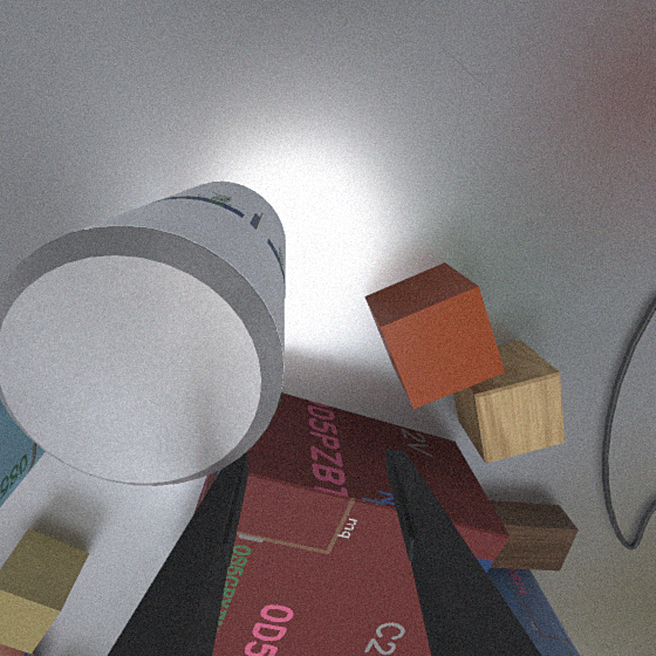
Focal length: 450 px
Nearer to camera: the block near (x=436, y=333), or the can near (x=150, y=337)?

The nearer one is the can.

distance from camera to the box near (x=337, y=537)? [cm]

The camera is 18.3 centimeters from the box near (x=337, y=537).

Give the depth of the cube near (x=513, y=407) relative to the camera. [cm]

I'd estimate 20.3 centimeters.

